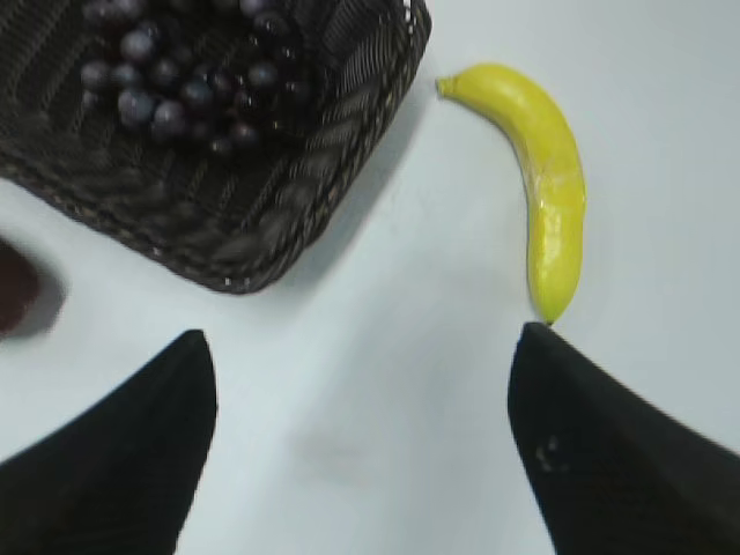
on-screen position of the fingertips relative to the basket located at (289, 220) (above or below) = below
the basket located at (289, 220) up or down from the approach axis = down
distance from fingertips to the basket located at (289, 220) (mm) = 172
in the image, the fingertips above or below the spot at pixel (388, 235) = below
